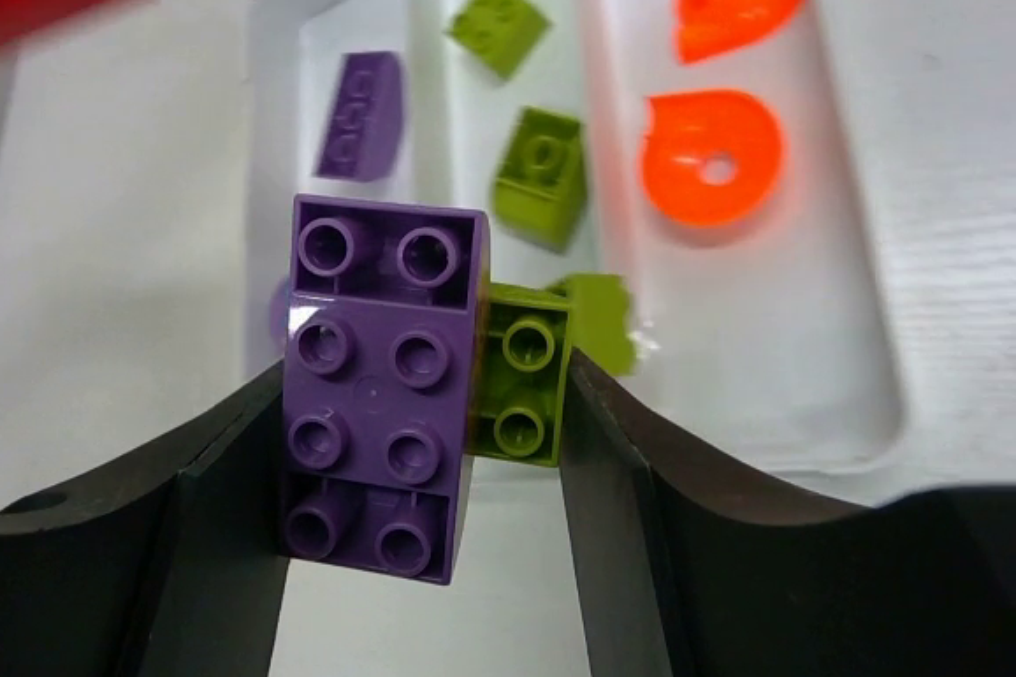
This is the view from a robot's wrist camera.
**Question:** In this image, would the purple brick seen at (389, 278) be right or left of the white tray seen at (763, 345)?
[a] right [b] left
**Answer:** [b]

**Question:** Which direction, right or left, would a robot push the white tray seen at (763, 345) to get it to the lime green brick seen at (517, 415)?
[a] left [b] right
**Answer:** [a]

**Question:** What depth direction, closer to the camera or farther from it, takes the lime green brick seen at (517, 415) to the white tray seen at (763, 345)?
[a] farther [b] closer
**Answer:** [a]

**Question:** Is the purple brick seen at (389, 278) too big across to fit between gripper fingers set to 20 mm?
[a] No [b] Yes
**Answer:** [b]

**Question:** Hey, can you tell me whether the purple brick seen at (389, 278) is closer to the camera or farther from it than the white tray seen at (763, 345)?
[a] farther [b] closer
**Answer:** [b]

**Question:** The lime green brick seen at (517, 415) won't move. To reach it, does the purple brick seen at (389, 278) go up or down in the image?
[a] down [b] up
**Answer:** [a]

